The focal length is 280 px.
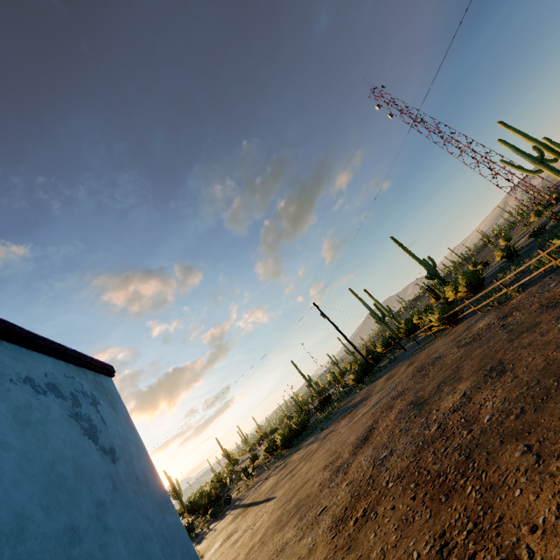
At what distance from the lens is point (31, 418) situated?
9.86 feet

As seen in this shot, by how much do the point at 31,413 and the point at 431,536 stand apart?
481 cm

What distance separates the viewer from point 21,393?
3109 mm

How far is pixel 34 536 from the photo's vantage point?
7.40ft

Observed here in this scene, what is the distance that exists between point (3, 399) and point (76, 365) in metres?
1.90

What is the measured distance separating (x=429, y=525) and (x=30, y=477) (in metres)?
4.50

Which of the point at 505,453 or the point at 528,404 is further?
the point at 528,404

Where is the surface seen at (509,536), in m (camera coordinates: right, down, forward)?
(2.14, 2.40, 2.61)

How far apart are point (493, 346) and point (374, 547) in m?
6.08

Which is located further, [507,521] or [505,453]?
[505,453]

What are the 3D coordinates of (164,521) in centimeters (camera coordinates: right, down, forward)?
(-171, 358, 416)

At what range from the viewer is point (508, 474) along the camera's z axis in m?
3.23

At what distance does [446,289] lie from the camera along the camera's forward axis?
89.4 ft

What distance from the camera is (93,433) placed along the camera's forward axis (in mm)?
3877

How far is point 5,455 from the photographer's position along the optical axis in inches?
97.2

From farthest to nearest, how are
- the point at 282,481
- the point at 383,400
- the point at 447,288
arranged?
the point at 447,288
the point at 282,481
the point at 383,400

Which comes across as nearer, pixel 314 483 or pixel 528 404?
pixel 528 404

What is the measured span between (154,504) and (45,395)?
229 cm

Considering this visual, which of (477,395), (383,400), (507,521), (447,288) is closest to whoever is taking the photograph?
(507,521)

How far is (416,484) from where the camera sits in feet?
14.9

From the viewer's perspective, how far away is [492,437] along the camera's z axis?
409 cm

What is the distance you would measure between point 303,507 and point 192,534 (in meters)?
19.8

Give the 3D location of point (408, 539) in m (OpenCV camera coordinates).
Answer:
(1.66, 3.37, 3.63)
